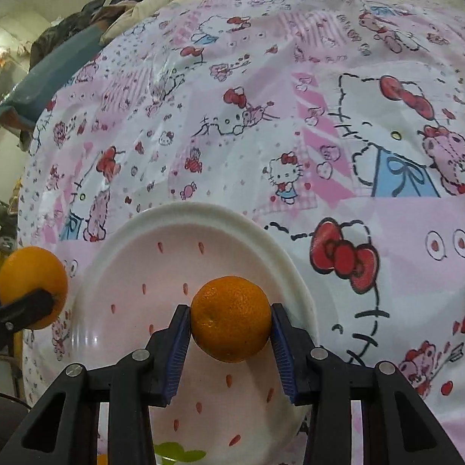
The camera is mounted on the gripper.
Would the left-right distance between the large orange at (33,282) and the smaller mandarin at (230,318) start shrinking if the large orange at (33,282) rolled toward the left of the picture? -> no
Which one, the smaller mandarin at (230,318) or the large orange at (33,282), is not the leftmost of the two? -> the smaller mandarin
